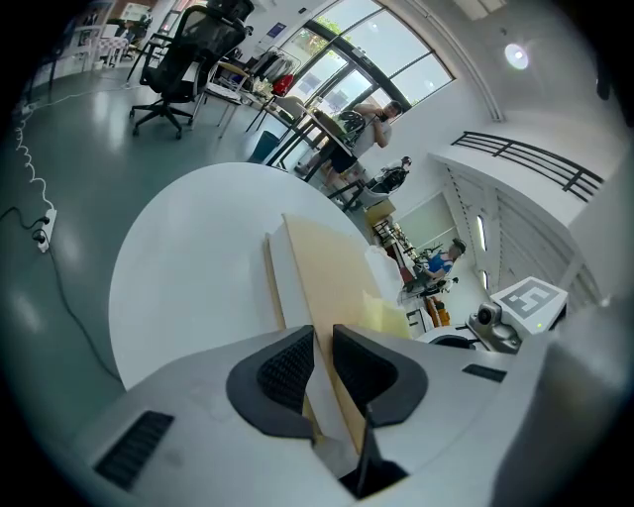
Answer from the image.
Prompt: I'd like to know which is nearer the camera: the point at (417, 249) or the point at (425, 155).
Response: Pretty sure it's the point at (425, 155).

Prompt: I'd like to know which is nearer the camera: the point at (456, 231) or the point at (400, 133).
Response: Pretty sure it's the point at (400, 133).

Prompt: I'd like to know which is nearer the camera: the point at (233, 216) or the point at (449, 199).
Response: Pretty sure it's the point at (233, 216).

